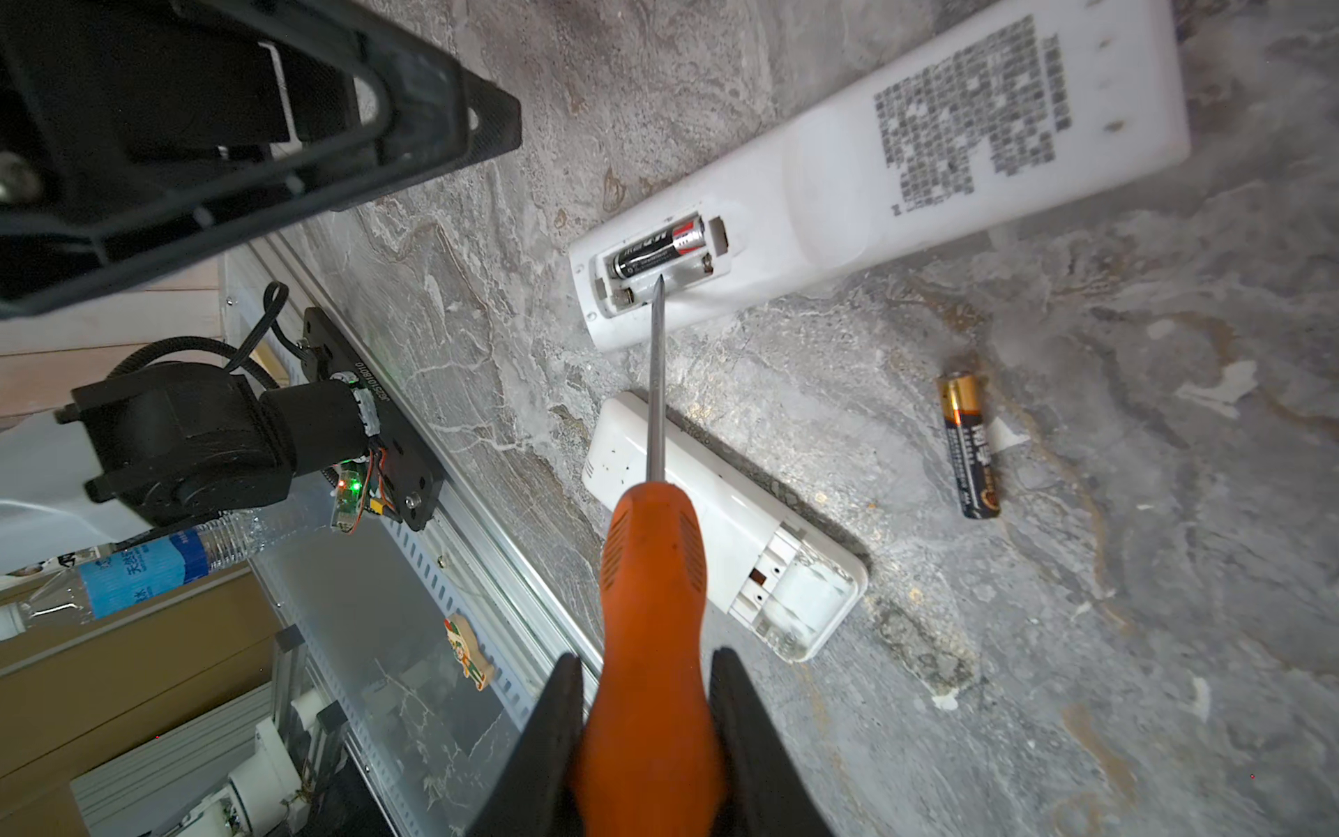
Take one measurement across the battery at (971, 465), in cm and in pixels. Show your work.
Physical span ~ 4.3 cm
Opposite edges: (954, 373), (981, 518)
Span in pixels = sqrt((981 - 954)**2 + (518 - 373)**2) = 147 px
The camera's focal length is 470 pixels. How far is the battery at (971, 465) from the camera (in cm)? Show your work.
Depth = focal length * physical span / span in pixels = 470 * 4.3 / 147 = 13.7 cm
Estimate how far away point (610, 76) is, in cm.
19.6
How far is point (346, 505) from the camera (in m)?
0.400
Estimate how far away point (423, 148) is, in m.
0.085
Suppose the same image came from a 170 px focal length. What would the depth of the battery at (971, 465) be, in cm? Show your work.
Depth = focal length * physical span / span in pixels = 170 * 4.3 / 147 = 5.0 cm
